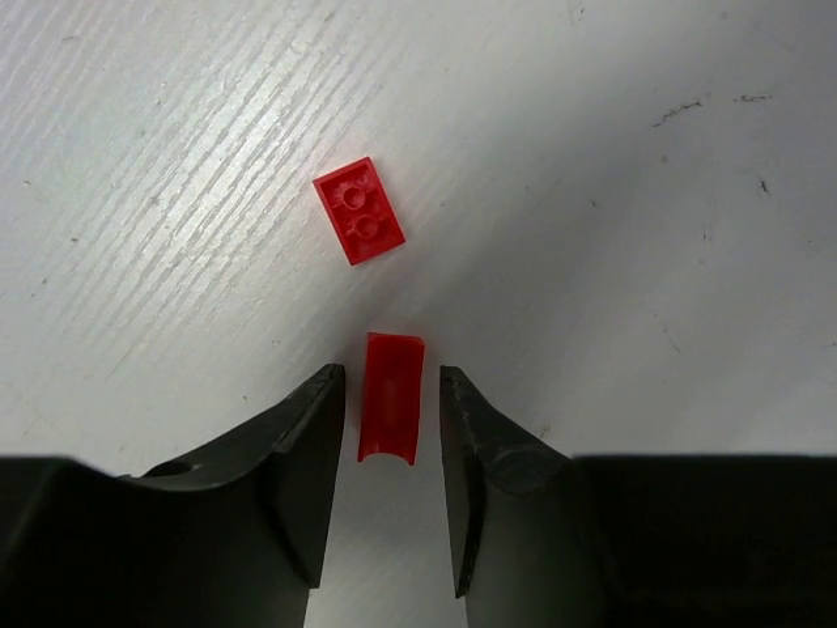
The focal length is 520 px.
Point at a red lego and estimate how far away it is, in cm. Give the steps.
Position in the image: (353, 195)
Opposite edges: (341, 169), (378, 254)
Size in the image = √((378 - 341)² + (254 - 169)²) = 93 px
Real size ≈ 2.4 cm
Depth = focal length × real size / size in the image = 520 × 2.4 / 93 = 13.4 cm
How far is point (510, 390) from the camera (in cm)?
15.9
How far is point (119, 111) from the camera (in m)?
0.131
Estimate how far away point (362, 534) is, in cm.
16.4
